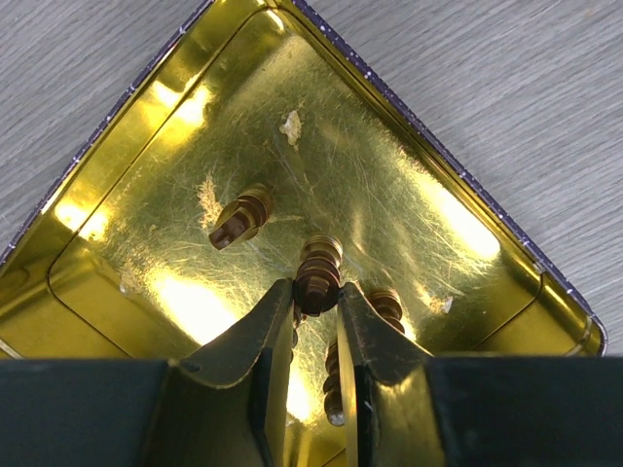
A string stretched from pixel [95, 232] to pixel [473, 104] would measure 17.4 cm.
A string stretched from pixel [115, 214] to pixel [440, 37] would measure 15.7 cm.
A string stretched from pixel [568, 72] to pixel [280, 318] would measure 14.8 cm.
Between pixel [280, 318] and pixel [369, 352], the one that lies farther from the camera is pixel [280, 318].
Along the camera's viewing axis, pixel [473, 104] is 16.7 cm out.
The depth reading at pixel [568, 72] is 16.1 cm.
